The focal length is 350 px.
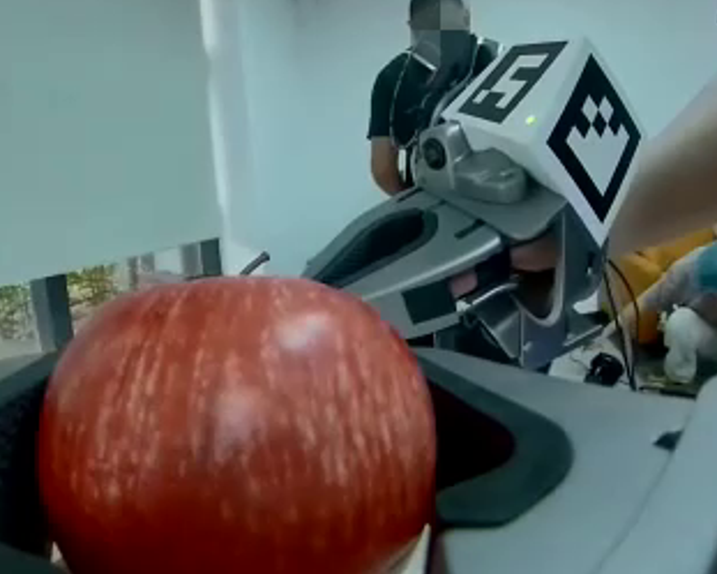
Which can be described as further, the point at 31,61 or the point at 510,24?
the point at 510,24

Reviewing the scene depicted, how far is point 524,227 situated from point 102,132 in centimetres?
136.4

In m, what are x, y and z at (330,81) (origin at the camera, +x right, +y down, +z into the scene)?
(-0.136, -1.587, 2.448)

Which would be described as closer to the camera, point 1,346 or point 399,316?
point 399,316

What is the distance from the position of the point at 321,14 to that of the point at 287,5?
33.6 centimetres

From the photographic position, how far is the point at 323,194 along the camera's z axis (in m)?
2.71

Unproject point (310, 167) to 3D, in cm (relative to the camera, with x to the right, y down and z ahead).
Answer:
(-32.0, -85.4, 240.9)

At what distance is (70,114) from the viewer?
2.602ft

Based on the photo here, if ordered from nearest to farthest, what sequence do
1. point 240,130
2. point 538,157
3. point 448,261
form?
1. point 538,157
2. point 448,261
3. point 240,130

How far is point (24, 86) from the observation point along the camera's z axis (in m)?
0.60

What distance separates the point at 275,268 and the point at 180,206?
2.225ft

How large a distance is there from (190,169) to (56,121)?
731mm

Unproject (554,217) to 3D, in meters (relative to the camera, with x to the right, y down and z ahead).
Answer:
(0.086, -0.025, 0.151)

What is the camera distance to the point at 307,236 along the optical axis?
2.40 m

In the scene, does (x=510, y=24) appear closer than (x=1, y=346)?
No

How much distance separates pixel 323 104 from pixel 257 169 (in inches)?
46.86

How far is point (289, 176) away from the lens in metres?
2.08

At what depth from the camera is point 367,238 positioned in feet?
0.70

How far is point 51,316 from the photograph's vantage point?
34.77 inches

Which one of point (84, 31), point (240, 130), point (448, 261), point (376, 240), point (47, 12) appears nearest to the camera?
point (448, 261)

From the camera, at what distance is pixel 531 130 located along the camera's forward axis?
0.14m

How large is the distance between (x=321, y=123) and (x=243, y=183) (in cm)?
118.0

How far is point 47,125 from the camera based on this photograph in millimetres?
719
